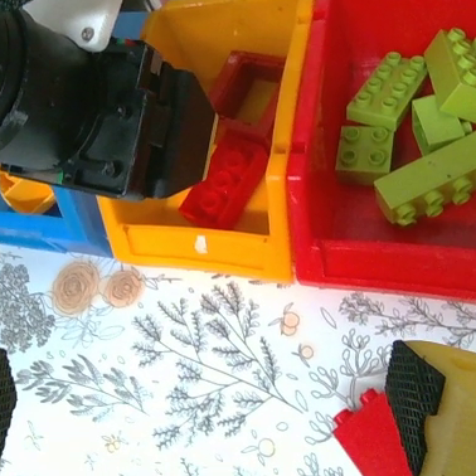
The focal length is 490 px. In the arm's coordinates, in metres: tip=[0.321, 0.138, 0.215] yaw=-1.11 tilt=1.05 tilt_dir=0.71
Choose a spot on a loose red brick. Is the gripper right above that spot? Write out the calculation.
Loose red brick: at (373, 445)
Spot straight below the gripper: (341, 433)
Offset right in the picture ~ 0.013 m
Offset up in the picture ~ -0.004 m
Picture right, in the arm's axes = (cos(yaw), sin(yaw)) = (cos(-1.11), sin(-1.11)) = (0.445, -0.896)
Picture up, in the arm's axes = (-sin(yaw), cos(yaw)) = (0.896, 0.445)
Move = offset right * picture right + offset up * picture up = 0.013 * (0.445, -0.896) + (-0.004) * (0.896, 0.445) = (0.002, -0.013) m
New position = tip + move = (0.321, 0.138) + (0.002, -0.013) = (0.323, 0.125) m
Distance to move = sqrt(0.002**2 + (-0.013)**2) = 0.013 m
Lined up (within 0.02 m)? 0.013 < 0.02, so yes
